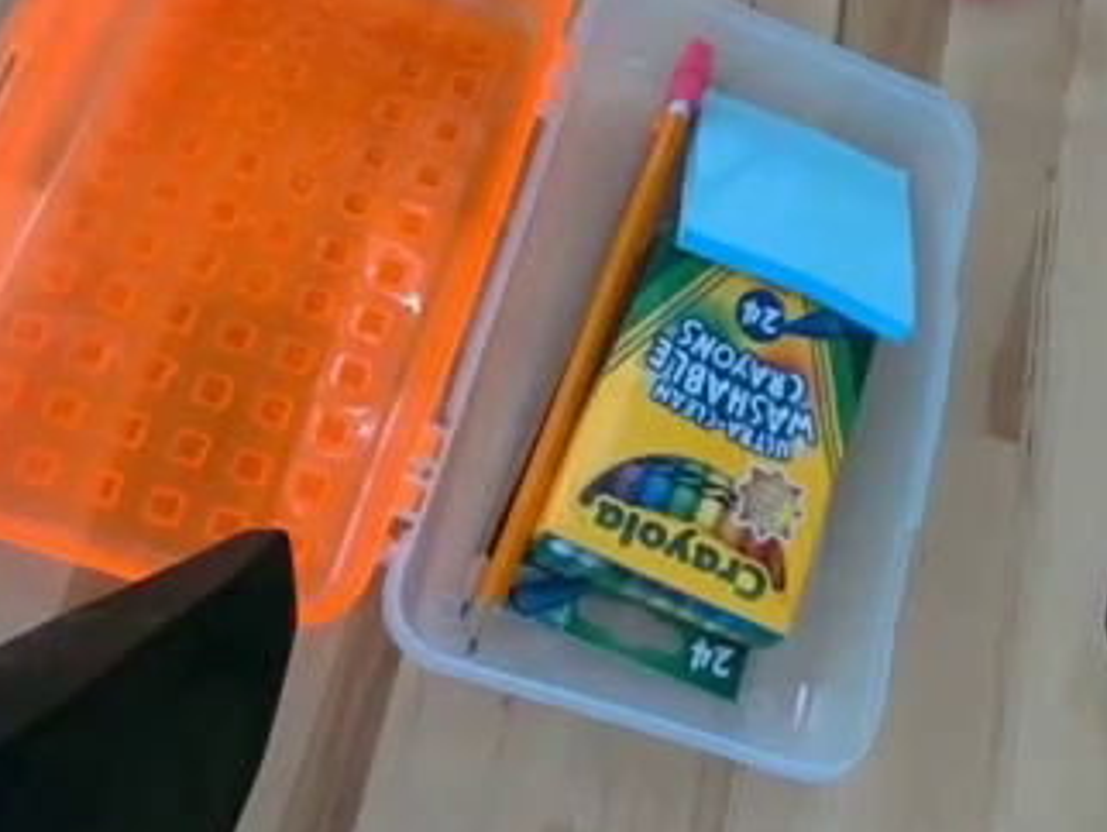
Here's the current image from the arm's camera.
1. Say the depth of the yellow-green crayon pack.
Depth: 11.8 inches.
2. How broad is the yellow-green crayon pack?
The yellow-green crayon pack: about 2.9 inches.
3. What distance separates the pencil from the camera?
That's 14.2 inches.
